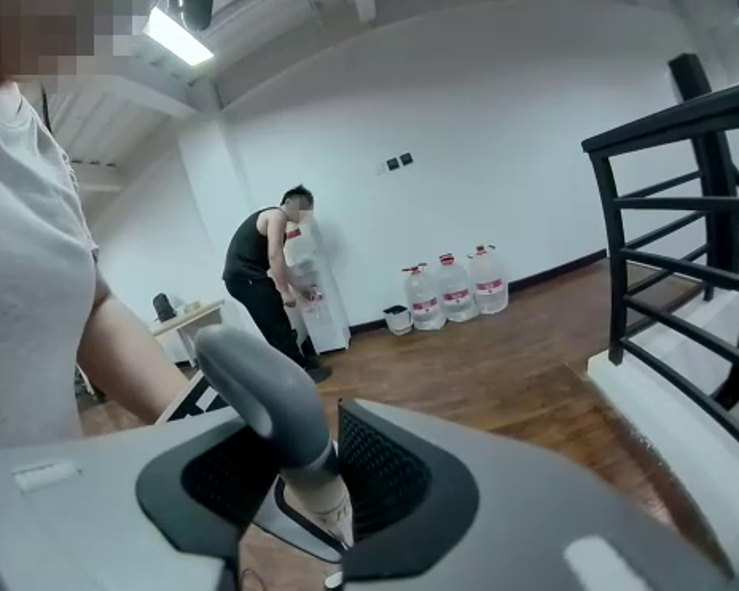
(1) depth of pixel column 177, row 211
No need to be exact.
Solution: 2.1 meters
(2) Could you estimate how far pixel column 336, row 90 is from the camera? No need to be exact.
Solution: 1.8 meters
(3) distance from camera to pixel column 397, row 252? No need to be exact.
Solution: 2.2 meters
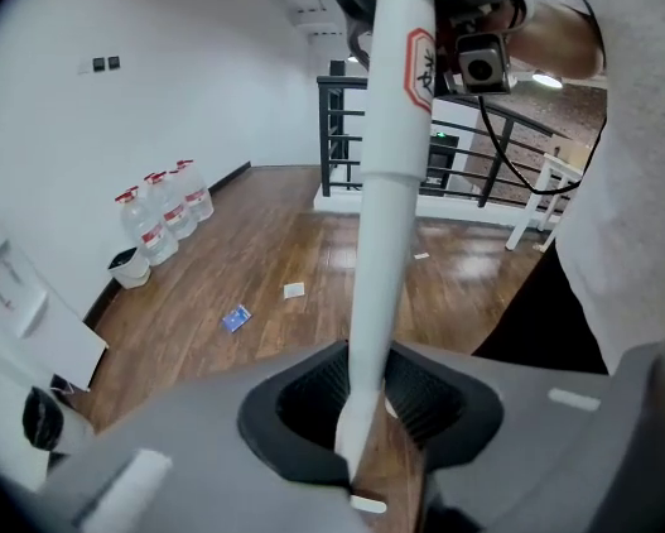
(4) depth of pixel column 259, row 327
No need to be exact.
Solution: 0.9 meters
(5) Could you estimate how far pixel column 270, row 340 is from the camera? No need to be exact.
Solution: 0.8 meters
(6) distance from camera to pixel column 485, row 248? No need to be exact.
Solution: 1.2 meters
